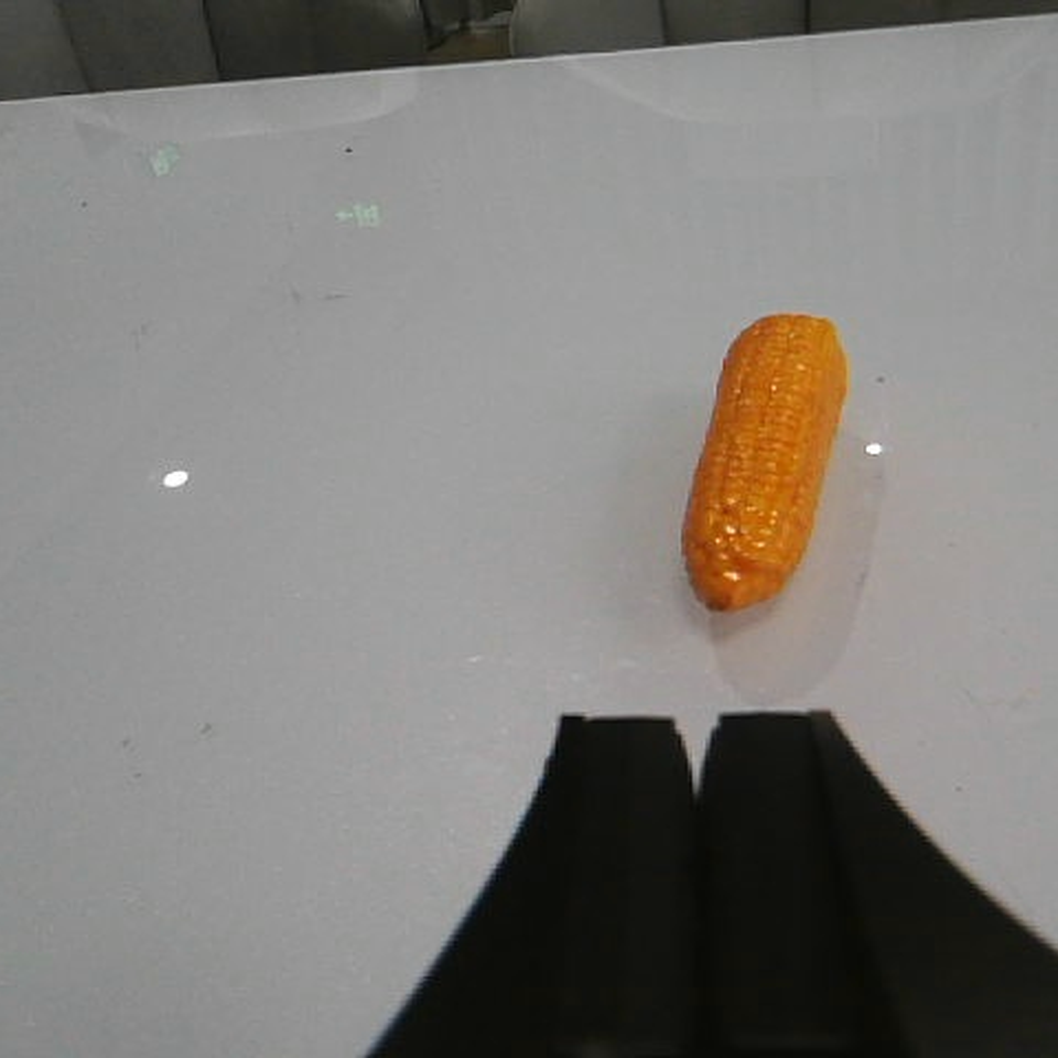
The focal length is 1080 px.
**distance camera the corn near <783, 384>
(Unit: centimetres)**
About 35.6 cm

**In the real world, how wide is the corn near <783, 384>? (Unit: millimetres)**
About 39 mm

